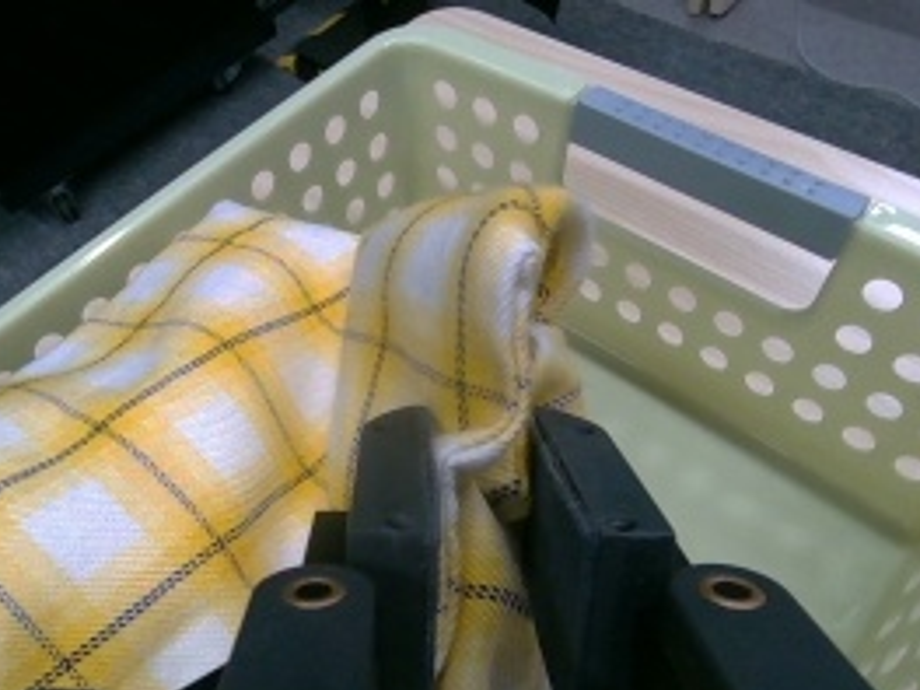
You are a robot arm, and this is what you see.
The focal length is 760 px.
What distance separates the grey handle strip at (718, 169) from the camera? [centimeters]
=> 18.7 cm.
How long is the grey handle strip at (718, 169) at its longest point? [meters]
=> 0.076 m.
